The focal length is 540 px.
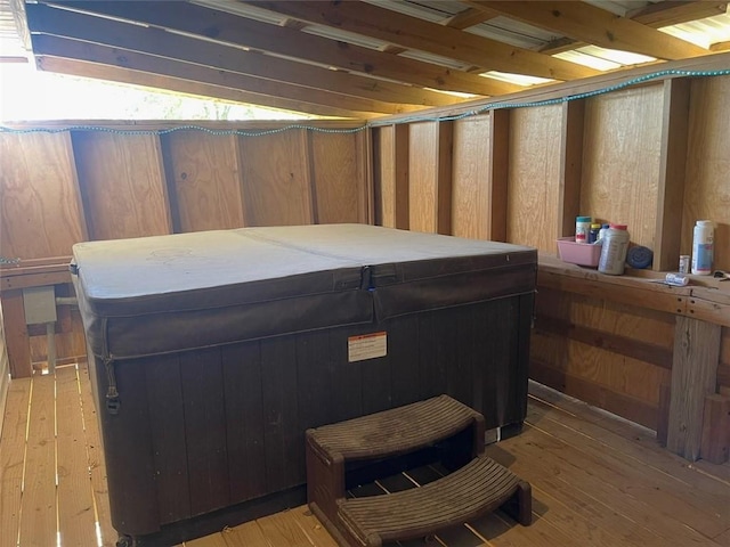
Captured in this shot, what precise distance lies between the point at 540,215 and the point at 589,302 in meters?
0.68

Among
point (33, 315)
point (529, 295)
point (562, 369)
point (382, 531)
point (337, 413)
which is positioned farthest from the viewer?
point (33, 315)

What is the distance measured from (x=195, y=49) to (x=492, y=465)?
2.87 meters

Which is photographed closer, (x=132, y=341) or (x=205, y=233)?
(x=132, y=341)

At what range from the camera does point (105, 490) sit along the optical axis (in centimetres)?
228

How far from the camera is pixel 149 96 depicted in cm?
809

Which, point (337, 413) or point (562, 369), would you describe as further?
point (562, 369)

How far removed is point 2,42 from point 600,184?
12.5ft

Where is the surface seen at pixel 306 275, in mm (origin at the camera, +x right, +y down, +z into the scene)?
(-217, 6, 1986)

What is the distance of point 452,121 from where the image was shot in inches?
154

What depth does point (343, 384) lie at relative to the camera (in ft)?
7.06

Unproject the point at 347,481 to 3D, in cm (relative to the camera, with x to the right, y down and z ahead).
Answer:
(-7, 87, 225)

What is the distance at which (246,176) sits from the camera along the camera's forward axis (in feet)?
14.7

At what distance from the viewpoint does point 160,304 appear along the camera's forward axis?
1725mm

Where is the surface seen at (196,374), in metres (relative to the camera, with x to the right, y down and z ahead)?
(-0.58, 0.35, 1.86)

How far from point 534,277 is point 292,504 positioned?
4.83 feet

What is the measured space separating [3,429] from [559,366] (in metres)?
3.08

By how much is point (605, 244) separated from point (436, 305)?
1.03 metres

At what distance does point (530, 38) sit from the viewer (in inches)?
115

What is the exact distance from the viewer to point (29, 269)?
3680 millimetres

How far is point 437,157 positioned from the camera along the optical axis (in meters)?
3.97

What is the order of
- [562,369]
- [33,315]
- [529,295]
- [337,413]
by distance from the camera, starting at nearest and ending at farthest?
1. [337,413]
2. [529,295]
3. [562,369]
4. [33,315]

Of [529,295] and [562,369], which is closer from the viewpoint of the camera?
[529,295]
